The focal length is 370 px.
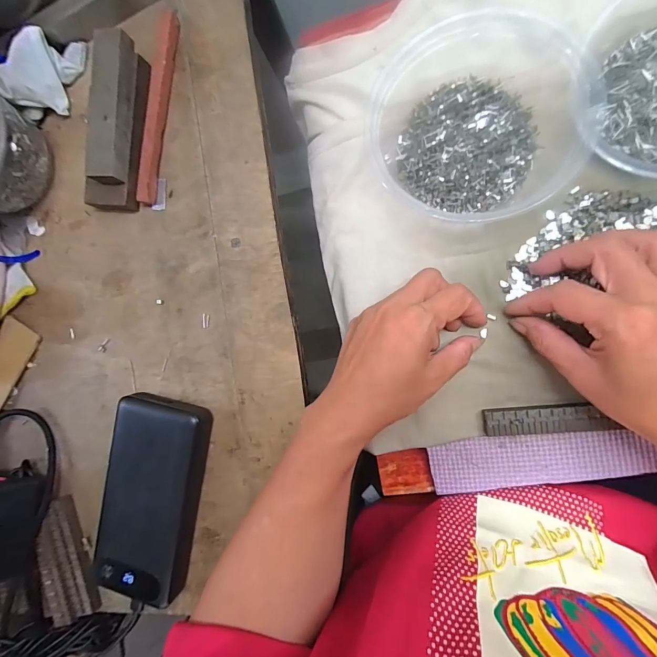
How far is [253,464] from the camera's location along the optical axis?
0.960 ft

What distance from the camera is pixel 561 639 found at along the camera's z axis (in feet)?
0.63

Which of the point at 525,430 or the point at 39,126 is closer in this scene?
the point at 525,430

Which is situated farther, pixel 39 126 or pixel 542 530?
pixel 39 126

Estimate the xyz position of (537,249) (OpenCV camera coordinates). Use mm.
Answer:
(151, -57, 268)

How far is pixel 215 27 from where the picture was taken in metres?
0.30

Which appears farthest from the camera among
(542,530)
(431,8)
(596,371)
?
(431,8)

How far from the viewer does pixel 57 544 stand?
1.074ft

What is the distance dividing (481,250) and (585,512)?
205 millimetres

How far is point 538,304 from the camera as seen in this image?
23.8 centimetres

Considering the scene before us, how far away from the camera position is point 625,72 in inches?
9.51

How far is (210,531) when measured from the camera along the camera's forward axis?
303 millimetres

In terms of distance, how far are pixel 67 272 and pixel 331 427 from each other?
0.28 m

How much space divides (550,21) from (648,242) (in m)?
0.18

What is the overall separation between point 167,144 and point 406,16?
0.709 ft

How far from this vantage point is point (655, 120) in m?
0.24

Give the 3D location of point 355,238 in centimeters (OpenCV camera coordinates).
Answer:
(2.2, -7.3, 30.3)

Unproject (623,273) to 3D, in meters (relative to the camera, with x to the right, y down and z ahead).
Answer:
(0.166, -0.031, 0.209)

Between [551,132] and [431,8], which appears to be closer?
[551,132]

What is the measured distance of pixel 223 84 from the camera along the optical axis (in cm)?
29.3

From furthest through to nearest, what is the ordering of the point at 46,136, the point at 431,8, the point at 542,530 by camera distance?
the point at 46,136, the point at 431,8, the point at 542,530

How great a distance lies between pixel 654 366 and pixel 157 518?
0.34 meters

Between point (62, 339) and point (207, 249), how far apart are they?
0.531 feet
